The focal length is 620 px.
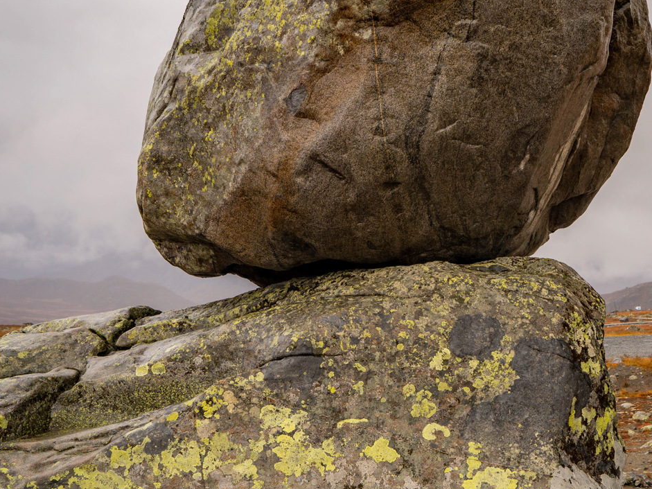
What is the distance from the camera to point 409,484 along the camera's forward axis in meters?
7.07

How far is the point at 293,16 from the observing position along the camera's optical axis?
8.20m

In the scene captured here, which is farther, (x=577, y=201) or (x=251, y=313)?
(x=577, y=201)

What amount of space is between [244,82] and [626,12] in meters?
6.16

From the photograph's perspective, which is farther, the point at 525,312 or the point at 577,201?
the point at 577,201

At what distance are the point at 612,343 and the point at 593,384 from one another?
38.4 metres

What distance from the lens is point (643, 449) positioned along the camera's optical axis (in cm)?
1607

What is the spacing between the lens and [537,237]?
11316 millimetres

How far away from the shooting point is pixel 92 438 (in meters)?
7.87

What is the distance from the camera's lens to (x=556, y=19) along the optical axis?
7.70 m

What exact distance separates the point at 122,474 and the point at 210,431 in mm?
1045

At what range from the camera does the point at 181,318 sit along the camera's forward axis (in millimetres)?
10095

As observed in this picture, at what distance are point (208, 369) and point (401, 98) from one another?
14.4 ft

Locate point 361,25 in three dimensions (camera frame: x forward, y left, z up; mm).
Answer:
(7829, -461, 2801)

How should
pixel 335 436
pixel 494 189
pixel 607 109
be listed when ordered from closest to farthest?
1. pixel 335 436
2. pixel 494 189
3. pixel 607 109

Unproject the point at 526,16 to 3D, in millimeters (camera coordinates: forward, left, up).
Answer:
(7631, -2565, 2919)

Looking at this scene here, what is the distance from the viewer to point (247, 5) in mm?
8871

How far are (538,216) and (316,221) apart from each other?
415cm

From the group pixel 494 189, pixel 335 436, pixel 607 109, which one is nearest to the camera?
pixel 335 436

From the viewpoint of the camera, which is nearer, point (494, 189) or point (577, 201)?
point (494, 189)

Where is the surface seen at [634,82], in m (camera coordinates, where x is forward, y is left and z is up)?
(10.15, -5.33, 2.80)

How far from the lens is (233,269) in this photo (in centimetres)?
1074

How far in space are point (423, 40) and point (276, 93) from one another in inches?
82.5
